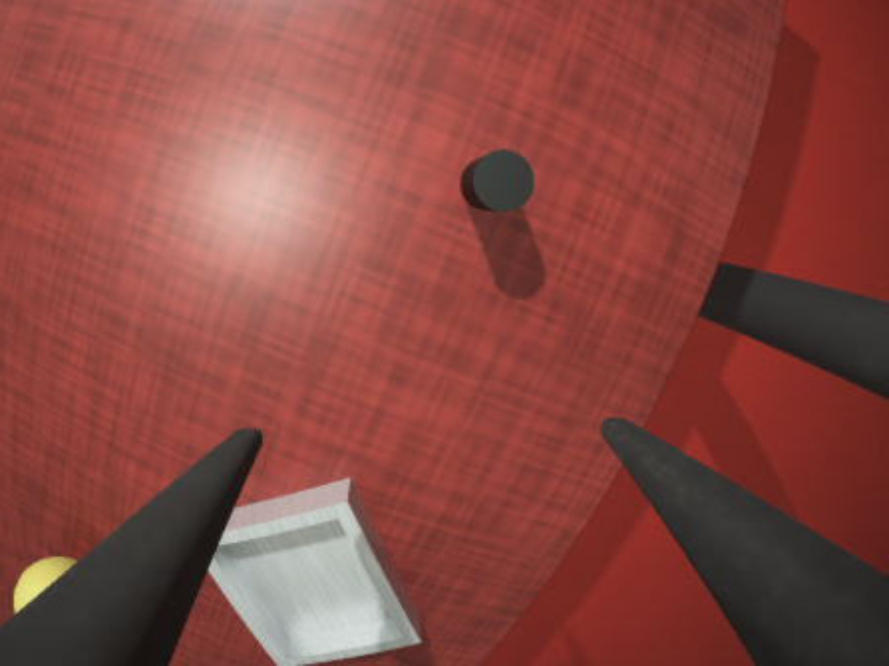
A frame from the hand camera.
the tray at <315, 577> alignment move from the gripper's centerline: left: 4.4 cm / down: 11.6 cm
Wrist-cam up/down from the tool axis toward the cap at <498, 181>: up
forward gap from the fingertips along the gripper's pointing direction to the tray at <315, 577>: 7.3 cm
